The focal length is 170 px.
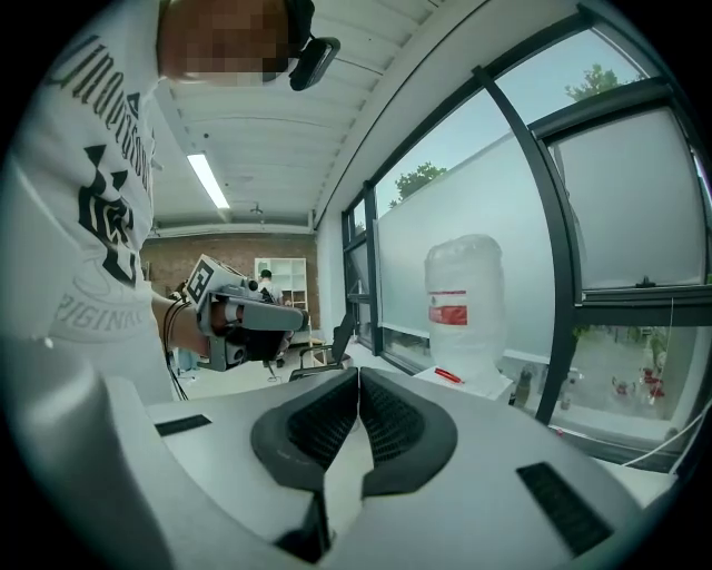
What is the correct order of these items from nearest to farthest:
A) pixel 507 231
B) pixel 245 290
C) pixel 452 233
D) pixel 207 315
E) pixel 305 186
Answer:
pixel 207 315 → pixel 245 290 → pixel 507 231 → pixel 452 233 → pixel 305 186

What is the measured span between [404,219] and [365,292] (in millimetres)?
1133

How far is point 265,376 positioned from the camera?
2111 millimetres

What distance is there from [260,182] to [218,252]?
1867 mm

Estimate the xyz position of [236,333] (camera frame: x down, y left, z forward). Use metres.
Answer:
(0.071, 0.185, 0.218)

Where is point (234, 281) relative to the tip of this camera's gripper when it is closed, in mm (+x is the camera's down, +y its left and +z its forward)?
(-62, 192, 127)

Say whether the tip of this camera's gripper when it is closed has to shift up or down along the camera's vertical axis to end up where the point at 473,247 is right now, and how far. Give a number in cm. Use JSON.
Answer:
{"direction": "up", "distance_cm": 16.4}

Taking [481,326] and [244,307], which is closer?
[244,307]

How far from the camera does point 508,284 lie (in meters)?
0.725

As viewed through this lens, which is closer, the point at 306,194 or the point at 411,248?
the point at 411,248

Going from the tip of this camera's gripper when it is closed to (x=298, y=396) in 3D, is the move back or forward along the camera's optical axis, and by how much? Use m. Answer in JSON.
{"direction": "back", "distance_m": 0.043}

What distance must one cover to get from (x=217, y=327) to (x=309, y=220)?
143.43 inches

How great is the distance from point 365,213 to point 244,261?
2740 millimetres

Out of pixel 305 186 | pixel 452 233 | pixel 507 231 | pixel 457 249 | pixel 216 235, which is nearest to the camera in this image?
pixel 457 249

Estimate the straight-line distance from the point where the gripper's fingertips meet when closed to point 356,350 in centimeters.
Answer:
232.9

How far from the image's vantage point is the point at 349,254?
280.1 centimetres

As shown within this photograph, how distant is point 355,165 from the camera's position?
68.53 inches

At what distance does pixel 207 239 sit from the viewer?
281.6 centimetres

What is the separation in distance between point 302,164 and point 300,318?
2530 millimetres

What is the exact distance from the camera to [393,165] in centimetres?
159.8

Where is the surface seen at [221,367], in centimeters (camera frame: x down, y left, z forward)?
(11.4, 19.1, 18.4)

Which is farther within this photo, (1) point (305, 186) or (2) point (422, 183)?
(1) point (305, 186)

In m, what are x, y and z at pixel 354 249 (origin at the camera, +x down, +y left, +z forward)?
(-0.582, 0.063, 2.632)

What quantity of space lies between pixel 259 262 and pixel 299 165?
2050 millimetres

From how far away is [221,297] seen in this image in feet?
0.659

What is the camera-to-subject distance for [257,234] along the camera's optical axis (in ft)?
10.635

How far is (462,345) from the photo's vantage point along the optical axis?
42.4 centimetres
